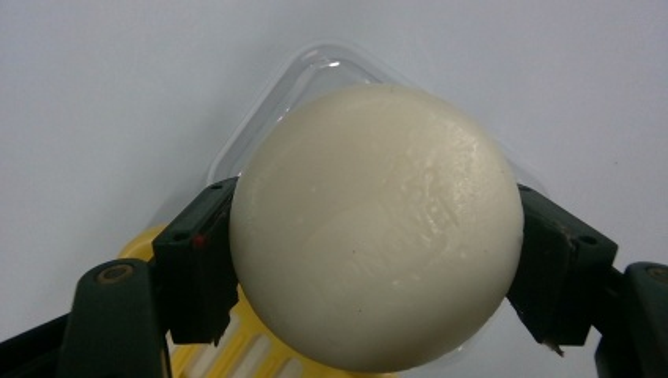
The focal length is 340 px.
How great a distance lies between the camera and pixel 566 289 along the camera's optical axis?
6.8 centimetres

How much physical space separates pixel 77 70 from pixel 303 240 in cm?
17.8

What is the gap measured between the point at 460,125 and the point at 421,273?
0.03 meters

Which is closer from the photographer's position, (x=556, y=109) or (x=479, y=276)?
(x=479, y=276)

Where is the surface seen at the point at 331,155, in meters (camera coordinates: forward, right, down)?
(0.070, -0.001, -0.007)

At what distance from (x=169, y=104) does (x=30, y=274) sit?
112mm

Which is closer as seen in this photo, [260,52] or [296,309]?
[296,309]

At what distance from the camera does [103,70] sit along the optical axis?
0.17 meters

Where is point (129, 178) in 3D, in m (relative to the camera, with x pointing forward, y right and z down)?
(0.170, -0.102, -0.005)

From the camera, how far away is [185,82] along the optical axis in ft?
0.56

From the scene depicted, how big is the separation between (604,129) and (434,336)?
0.477 ft

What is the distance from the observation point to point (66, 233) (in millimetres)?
172

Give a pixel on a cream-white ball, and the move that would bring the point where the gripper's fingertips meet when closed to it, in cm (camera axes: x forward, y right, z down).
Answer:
(377, 229), offset (-4.6, -0.1, 0.0)

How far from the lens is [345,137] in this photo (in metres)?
0.07

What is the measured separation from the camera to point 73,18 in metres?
0.17

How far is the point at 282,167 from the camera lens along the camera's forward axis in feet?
0.24

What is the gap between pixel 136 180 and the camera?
6.68 inches
